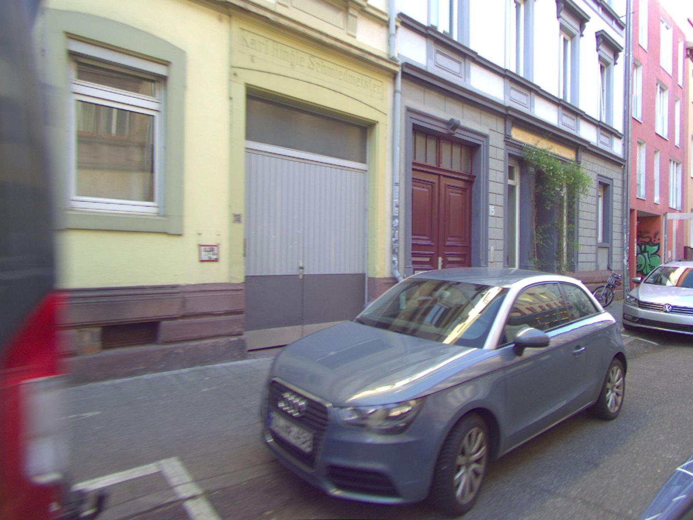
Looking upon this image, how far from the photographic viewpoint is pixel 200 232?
17.5 feet

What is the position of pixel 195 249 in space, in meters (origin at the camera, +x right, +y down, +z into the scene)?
(-1.86, -0.13, 5.28)

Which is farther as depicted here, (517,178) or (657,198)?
(657,198)

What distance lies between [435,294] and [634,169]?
15.4 metres

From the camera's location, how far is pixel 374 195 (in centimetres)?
727

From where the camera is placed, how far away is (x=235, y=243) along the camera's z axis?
5.59 m

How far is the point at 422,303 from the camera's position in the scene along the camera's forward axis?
4.56 m

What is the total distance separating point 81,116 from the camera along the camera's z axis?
1028 mm

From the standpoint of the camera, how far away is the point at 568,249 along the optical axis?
12466mm

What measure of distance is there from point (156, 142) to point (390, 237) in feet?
13.0

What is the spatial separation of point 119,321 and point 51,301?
652mm

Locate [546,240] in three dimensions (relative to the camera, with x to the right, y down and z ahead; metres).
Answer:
(5.45, -0.52, 11.71)

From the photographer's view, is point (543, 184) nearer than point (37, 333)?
No

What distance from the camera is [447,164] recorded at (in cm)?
877

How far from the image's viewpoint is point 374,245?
7287 mm

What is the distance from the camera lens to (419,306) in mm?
4443

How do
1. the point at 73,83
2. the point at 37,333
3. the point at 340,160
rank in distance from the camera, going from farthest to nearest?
1. the point at 340,160
2. the point at 37,333
3. the point at 73,83

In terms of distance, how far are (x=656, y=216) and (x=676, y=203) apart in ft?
7.21

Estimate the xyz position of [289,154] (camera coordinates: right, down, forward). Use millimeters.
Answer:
(-842, -1496, 6353)

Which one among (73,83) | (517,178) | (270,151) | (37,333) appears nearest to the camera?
(73,83)

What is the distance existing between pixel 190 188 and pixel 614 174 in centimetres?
1396

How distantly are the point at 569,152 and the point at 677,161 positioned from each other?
1139cm

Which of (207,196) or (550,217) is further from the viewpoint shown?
(550,217)
